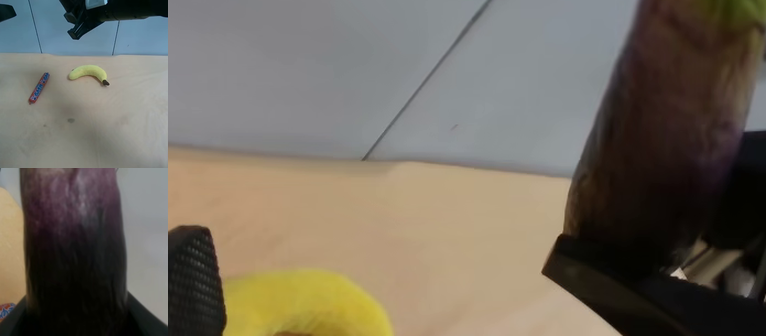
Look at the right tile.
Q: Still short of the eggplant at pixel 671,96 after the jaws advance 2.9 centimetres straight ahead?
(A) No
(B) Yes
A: (B)
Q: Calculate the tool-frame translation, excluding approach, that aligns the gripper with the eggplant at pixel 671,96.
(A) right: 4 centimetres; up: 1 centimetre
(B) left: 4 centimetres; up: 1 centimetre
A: (A)
